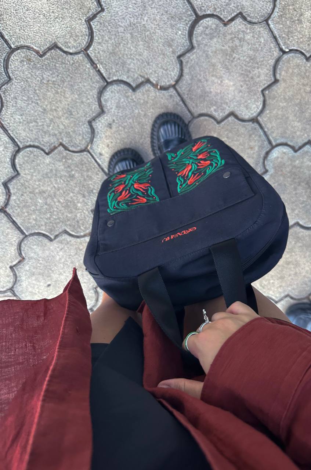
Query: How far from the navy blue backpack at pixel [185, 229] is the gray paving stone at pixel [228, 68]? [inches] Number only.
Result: 18
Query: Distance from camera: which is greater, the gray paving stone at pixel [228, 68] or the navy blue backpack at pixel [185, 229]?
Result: gray paving stone
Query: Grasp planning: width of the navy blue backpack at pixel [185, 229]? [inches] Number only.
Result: 12
